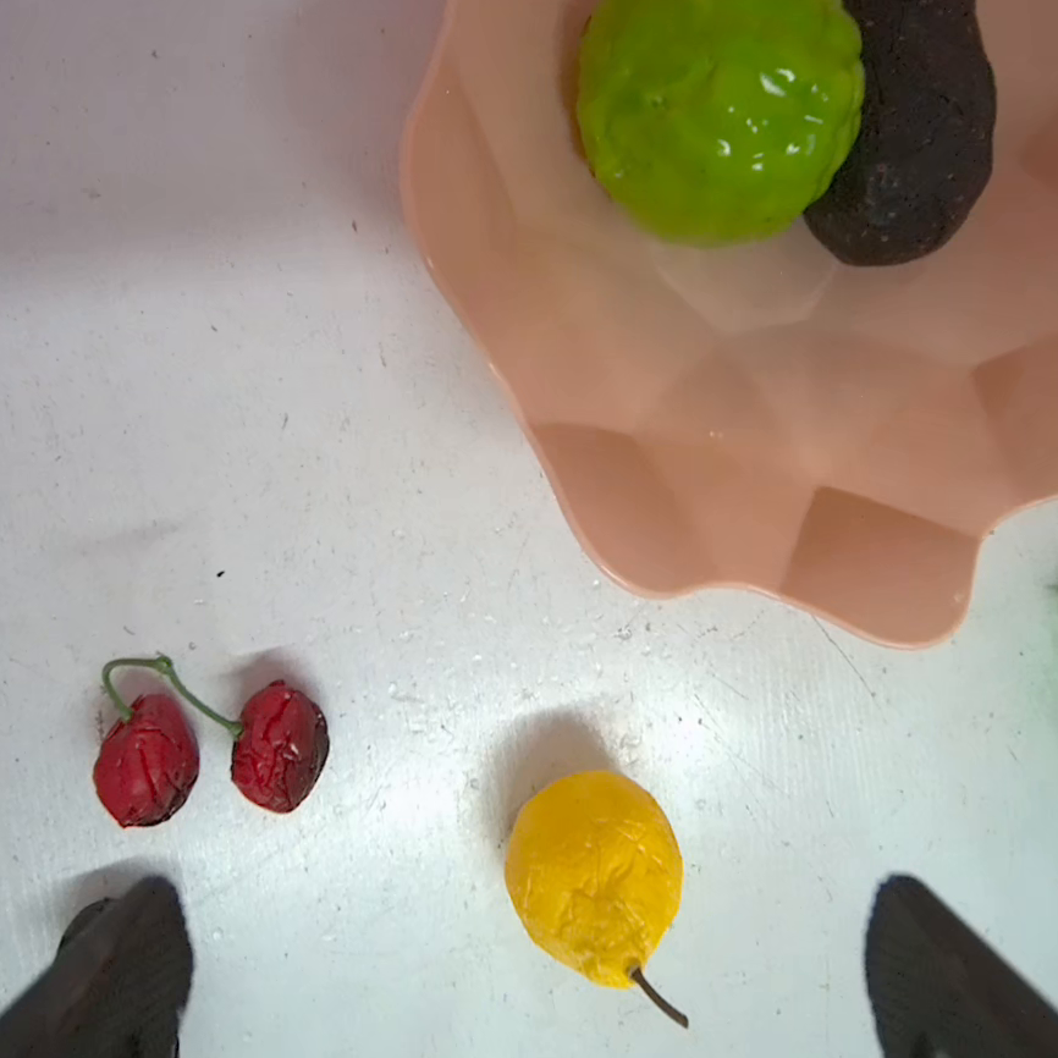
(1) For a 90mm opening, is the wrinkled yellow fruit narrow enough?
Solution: Yes.
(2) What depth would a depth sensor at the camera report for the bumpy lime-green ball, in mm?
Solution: 198mm.
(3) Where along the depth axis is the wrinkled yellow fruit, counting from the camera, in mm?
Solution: 237mm.
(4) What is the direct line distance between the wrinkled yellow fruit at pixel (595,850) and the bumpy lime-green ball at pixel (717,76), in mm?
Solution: 198mm.
